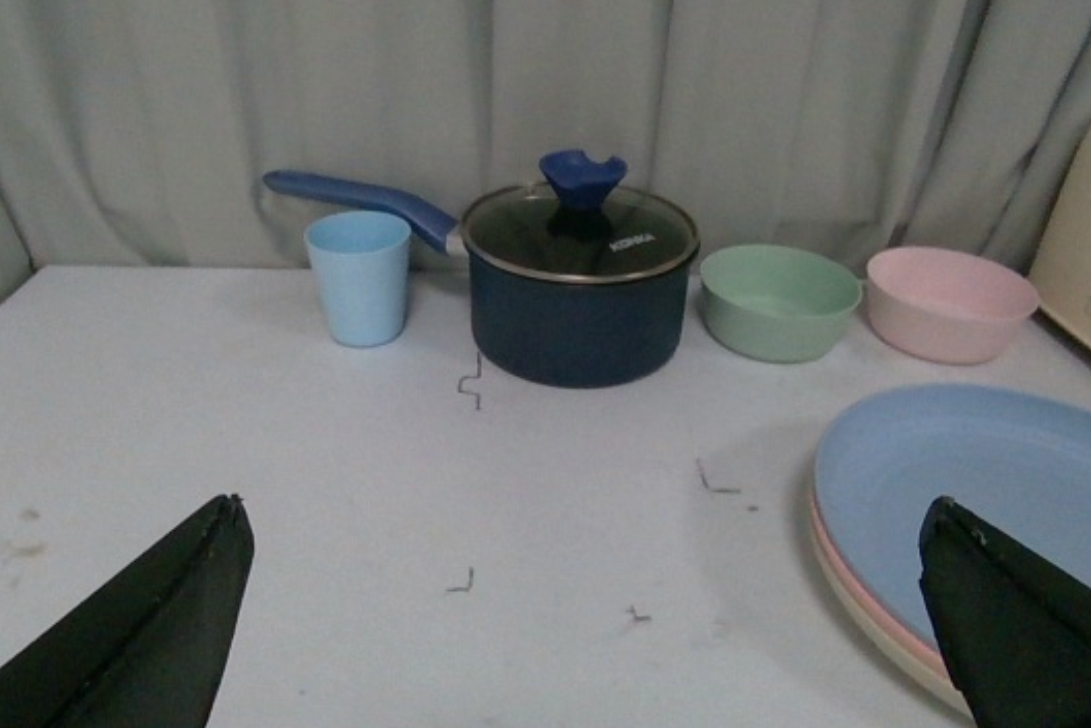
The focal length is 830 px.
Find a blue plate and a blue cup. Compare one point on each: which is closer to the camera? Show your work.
Blue plate: at (1061, 474), depth ≈ 47.2 cm
Blue cup: at (358, 247), depth ≈ 63.1 cm
Comparison: 47.2 < 63.1
Closer to the camera: blue plate
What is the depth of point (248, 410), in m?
0.557
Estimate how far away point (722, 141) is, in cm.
63.0
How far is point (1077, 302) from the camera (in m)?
0.616
